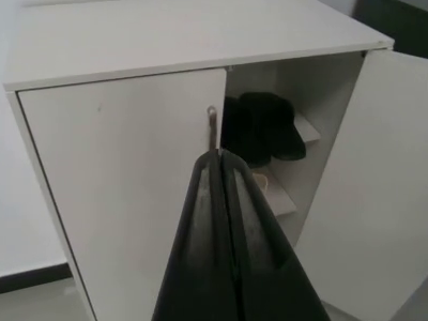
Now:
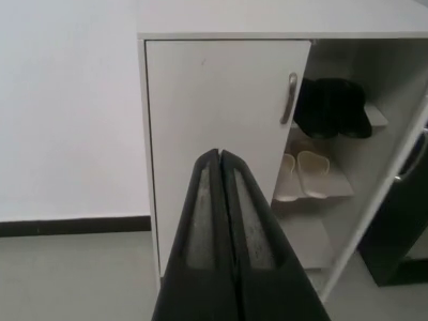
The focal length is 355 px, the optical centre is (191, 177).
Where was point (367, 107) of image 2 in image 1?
[297, 122]
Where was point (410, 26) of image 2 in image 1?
[331, 39]
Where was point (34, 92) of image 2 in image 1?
out of view
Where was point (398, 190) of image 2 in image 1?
hidden
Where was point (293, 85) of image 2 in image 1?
[213, 116]
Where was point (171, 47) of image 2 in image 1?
[53, 95]
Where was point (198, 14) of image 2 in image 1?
[87, 46]
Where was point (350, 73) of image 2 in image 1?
[275, 83]
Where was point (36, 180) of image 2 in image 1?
out of view
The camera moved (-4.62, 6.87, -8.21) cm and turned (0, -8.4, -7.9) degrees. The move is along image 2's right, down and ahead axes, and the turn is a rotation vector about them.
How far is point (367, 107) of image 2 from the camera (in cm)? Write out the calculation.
Same point in image 1: (297, 122)
Lens distortion: small
Corrected for the turn = (297, 122) rotated by (0, 8.4, 7.9) degrees = (364, 138)
Parallax in y = 138 - 107 = 31 px
Pixels from centre = 138 - 177 = -39 px
Depth = (focal length * move down - pixels from centre * move ahead) / parallax = (355 * 6.87 - (-39) * (-8.21)) / 31 = (2438.85 - 320.19) / 31 = 2118.66 / 31 = 68.3 cm
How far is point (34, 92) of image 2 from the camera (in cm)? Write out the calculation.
Same point in image 1: out of view, so can't triangulate
Estimated depth: about 75.3 cm
